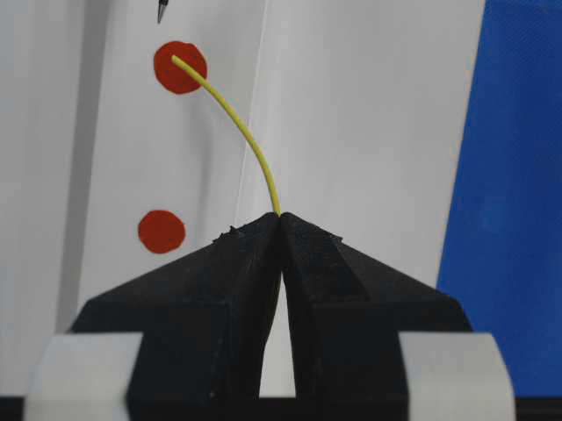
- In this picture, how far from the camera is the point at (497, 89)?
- 226 mm
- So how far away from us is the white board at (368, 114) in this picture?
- 220 mm
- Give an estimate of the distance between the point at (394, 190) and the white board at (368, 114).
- 33 mm
